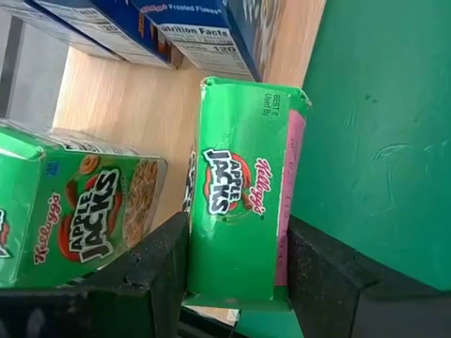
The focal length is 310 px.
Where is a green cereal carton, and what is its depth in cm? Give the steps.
Pixel: (252, 117)
Edge pixels: (231, 307), (253, 84)
Apparent span = √((253 - 231)² + (307 - 84)²) = 224 px
Real span ≈ 6.5 cm
Depth = focal length · real span / apparent span = 310 · 6.5 / 224 = 9.0 cm
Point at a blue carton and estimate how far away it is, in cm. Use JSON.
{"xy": [220, 32], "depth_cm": 12.4}
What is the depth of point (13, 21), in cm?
134.8
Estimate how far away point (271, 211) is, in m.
0.087
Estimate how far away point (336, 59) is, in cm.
24.0
